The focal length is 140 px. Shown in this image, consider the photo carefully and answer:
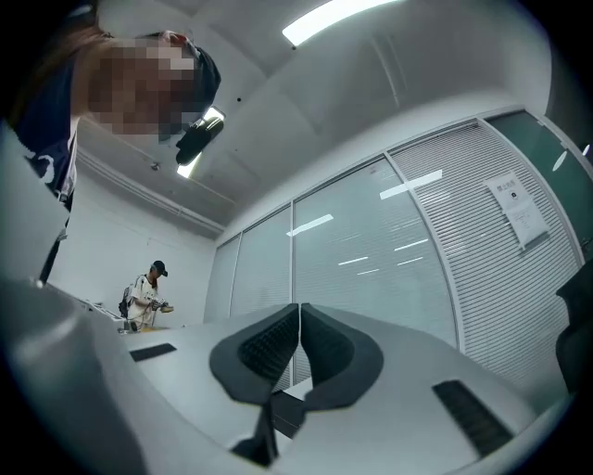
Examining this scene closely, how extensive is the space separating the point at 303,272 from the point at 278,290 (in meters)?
0.32

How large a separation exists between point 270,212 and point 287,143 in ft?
4.37

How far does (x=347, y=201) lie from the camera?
44.14 inches

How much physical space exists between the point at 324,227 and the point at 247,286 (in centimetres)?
112.3

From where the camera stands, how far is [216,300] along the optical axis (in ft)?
6.45

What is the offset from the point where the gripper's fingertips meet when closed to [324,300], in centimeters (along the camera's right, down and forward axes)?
(19.4, 40.1, 83.2)

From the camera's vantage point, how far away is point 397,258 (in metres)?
0.73

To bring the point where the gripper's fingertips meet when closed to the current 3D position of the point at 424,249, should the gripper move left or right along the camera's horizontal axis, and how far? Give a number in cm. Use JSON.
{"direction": "right", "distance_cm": 72.7}

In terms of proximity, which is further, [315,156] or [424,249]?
[315,156]

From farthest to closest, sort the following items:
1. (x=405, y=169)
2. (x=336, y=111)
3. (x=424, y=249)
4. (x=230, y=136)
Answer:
(x=230, y=136) > (x=336, y=111) > (x=405, y=169) > (x=424, y=249)

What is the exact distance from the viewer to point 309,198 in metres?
1.46

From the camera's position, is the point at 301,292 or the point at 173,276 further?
the point at 173,276

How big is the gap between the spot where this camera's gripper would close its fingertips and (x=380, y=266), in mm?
856

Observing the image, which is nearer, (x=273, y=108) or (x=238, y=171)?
(x=273, y=108)

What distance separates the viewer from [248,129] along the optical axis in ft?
6.36

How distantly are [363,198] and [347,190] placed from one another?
0.622 feet

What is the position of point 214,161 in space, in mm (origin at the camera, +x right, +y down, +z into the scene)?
(-1695, -1505, 2388)

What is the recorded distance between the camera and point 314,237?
3.973ft

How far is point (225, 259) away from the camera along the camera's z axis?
7.430 feet

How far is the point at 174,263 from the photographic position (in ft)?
6.98

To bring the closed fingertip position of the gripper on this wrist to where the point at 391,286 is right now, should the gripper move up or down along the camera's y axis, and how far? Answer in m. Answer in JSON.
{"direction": "down", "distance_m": 0.235}

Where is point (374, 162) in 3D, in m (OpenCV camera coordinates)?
(0.679, -0.654, 1.073)

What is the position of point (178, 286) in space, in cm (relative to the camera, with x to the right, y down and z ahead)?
(-219.6, 91.2, 201.9)

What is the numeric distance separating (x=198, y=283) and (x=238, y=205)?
5.917ft

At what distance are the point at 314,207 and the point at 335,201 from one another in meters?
0.23

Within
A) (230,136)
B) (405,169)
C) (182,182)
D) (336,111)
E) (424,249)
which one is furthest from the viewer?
(182,182)

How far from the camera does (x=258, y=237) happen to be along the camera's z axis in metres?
1.79
